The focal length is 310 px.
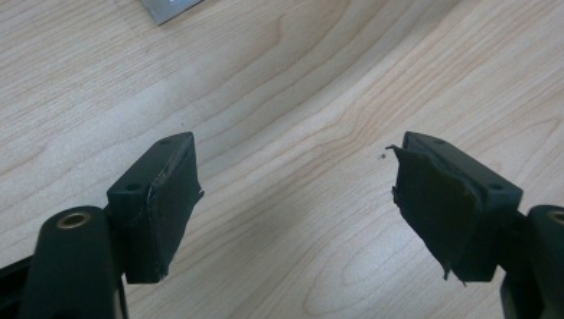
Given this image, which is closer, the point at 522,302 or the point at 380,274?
the point at 522,302

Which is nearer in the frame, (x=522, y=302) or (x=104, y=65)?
(x=522, y=302)

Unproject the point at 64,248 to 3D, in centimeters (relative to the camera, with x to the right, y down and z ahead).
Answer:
(-4.4, 1.8, 6.1)

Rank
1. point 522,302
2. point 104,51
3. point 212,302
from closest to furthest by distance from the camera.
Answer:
point 522,302, point 212,302, point 104,51

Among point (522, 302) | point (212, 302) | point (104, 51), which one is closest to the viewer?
point (522, 302)

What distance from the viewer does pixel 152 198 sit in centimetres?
7.2

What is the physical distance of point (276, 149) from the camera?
0.506ft

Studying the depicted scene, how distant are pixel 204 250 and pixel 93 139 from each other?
0.074 metres

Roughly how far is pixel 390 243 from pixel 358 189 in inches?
1.15

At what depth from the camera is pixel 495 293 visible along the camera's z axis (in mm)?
150

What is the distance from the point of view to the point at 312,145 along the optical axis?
157 mm

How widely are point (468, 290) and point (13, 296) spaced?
0.560 feet

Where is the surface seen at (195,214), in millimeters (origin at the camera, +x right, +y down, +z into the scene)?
(-40, 25, 143)

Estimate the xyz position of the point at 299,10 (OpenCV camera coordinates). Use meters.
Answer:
(0.010, -0.083, 0.174)

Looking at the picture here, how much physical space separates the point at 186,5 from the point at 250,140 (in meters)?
0.080

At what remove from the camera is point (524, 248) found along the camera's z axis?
0.216ft

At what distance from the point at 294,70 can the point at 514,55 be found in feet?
0.427

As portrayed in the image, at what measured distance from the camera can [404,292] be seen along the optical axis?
145mm

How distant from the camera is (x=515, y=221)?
0.072 meters

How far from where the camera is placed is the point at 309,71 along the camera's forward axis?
166 millimetres

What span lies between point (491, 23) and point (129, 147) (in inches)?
8.43

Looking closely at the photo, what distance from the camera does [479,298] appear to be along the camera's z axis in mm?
149

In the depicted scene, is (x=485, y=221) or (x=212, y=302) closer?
(x=485, y=221)
